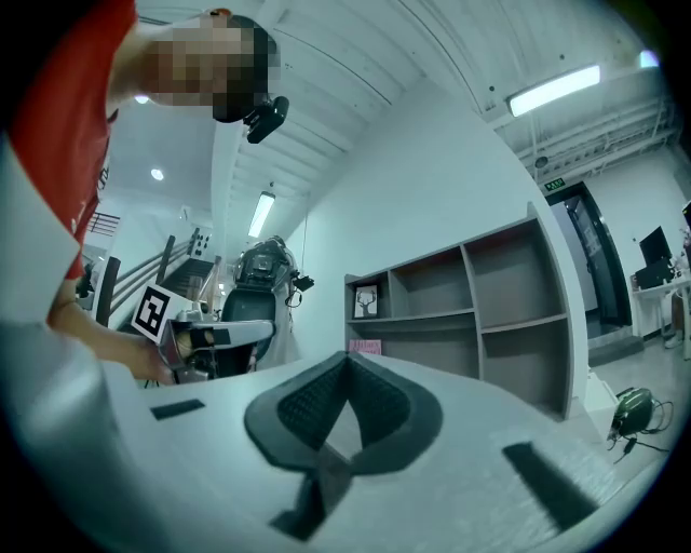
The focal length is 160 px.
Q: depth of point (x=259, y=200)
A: Around 1.95 meters
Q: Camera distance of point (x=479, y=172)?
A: Around 0.53 meters
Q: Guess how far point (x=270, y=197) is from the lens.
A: Around 1.92 meters
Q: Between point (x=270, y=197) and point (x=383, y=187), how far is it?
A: Around 1.59 meters
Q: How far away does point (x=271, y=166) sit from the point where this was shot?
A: Around 1.92 meters
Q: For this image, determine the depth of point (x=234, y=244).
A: Around 3.68 meters
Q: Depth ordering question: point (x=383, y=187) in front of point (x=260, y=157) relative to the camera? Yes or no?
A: Yes
